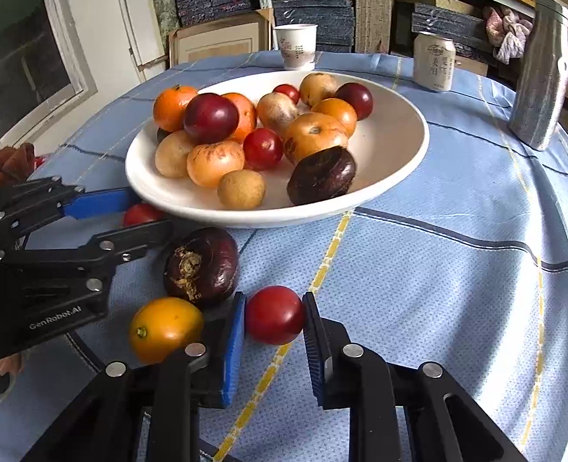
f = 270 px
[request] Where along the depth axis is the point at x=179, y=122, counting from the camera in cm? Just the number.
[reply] 19.0
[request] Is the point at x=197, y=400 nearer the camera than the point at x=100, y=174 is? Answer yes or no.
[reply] Yes.
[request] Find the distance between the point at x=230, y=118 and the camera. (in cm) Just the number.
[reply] 17.0
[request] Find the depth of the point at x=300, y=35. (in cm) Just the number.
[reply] 34.0
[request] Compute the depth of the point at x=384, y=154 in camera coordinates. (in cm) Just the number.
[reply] 19.2
